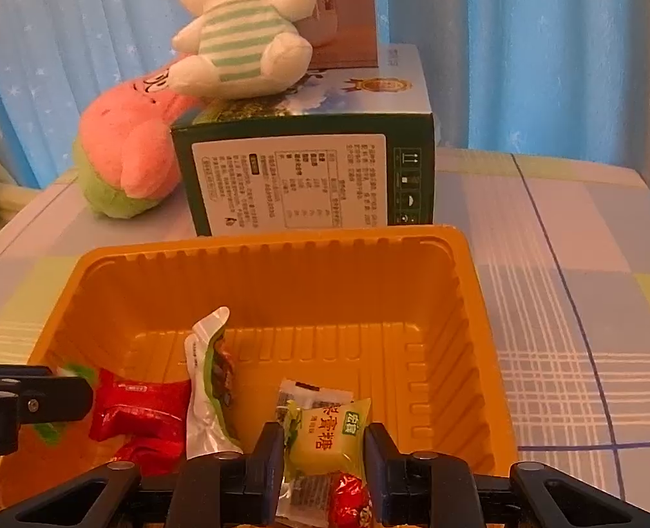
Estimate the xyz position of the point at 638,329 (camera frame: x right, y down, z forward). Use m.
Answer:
(0.244, 0.044, 0.317)

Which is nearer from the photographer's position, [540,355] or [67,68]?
[540,355]

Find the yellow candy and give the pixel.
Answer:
[326, 438]

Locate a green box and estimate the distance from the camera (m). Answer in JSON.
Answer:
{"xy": [309, 177], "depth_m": 0.372}

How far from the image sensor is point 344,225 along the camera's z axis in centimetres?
39.3

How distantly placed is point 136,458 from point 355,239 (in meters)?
0.190

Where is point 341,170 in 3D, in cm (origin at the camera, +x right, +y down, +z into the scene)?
(1.2, -7.2, 36.6)

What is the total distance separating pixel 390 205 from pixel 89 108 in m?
0.351

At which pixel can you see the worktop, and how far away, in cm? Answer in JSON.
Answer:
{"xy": [615, 325], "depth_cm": 32.2}

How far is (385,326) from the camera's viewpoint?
1.094 ft

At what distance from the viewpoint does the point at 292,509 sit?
221 millimetres

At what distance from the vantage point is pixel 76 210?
54.0cm

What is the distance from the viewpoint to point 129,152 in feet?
1.408

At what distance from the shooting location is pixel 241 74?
35.4 centimetres

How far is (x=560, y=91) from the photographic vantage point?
0.589m

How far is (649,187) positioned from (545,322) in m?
0.335

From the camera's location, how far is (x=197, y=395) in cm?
28.0

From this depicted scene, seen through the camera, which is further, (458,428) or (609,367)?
(609,367)

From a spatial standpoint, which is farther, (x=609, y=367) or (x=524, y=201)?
(x=524, y=201)

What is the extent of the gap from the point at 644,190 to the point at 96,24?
96.8cm
